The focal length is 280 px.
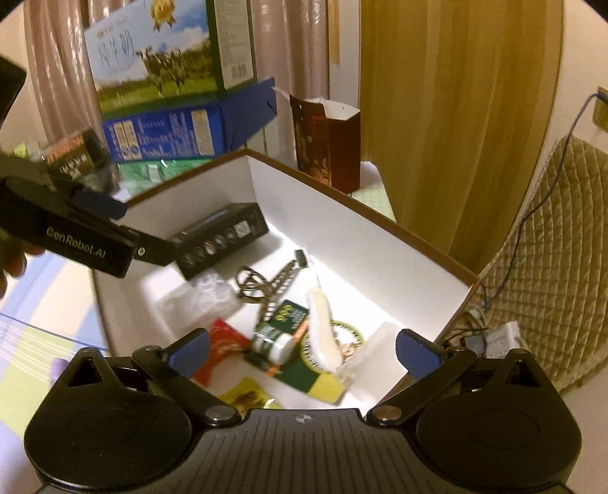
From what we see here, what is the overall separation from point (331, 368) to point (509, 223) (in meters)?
0.766

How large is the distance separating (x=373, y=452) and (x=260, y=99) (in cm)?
54.3

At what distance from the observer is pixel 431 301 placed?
0.240 m

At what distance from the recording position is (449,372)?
72 mm

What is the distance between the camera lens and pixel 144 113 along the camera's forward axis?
364 mm

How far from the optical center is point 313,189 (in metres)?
0.304

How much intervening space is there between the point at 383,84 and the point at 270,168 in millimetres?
318

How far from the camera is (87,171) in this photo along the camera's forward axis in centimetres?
47.3

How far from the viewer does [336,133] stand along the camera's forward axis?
39.5 centimetres

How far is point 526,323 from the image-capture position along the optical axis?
1.697 ft

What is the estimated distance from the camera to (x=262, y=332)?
10.62 inches

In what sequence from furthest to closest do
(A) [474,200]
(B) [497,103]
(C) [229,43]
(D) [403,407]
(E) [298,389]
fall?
(A) [474,200] → (B) [497,103] → (C) [229,43] → (E) [298,389] → (D) [403,407]

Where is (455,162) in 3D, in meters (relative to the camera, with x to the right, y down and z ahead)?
(0.354, -0.236, 0.566)

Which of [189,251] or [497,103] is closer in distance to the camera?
[189,251]

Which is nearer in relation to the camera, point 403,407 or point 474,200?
point 403,407

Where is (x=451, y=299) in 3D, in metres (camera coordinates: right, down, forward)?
(0.126, 0.031, 0.218)

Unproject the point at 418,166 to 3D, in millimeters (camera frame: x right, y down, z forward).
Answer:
(261, -220, 583)

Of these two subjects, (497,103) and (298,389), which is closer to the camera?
(298,389)

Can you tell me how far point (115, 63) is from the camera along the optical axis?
29.7 cm

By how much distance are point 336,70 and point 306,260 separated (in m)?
0.735

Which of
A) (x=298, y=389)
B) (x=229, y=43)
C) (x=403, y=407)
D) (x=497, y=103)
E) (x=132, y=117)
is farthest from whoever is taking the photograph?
(x=497, y=103)

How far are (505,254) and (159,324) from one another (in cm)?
78.1

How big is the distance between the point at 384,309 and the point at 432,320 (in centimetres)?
6.8
